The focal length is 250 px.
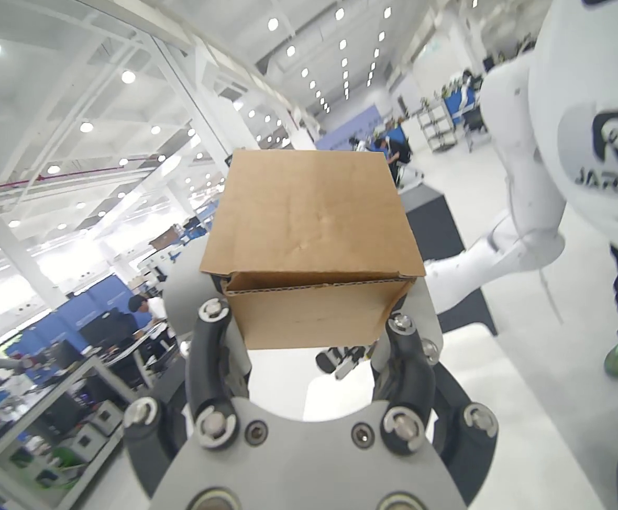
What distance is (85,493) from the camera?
1.98 m

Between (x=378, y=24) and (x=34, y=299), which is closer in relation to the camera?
(x=34, y=299)

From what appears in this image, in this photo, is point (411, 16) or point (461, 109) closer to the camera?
point (461, 109)

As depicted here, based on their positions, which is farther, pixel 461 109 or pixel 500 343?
pixel 461 109

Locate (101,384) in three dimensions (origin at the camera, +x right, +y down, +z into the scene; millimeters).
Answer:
(-2408, 1496, 2725)

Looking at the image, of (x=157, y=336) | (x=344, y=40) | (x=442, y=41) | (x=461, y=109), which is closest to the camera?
(x=157, y=336)

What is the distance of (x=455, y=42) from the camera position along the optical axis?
605.3 cm

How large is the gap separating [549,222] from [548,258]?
0.07 meters

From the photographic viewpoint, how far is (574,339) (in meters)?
1.10

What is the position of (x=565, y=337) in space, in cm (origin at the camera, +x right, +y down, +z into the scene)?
(125.9, 40.3, 113.4)

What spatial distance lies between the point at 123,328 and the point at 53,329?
439.2 cm

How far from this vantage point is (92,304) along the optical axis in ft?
19.10

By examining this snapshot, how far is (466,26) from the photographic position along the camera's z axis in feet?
19.20

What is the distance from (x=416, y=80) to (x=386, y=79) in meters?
1.15

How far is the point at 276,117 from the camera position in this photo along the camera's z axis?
7.67 meters

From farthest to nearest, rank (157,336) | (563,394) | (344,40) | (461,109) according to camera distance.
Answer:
(344,40)
(461,109)
(157,336)
(563,394)

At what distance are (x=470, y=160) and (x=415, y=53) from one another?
182.67 inches

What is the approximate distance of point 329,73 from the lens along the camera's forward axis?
743.4 centimetres

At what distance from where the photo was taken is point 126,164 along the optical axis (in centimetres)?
753.7

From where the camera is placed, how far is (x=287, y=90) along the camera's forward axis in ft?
25.16

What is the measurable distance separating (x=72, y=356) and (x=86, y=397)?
62.2 centimetres

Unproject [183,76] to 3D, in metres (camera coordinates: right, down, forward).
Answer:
(-3.195, -4.523, 6.165)

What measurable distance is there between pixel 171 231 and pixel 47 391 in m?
5.90
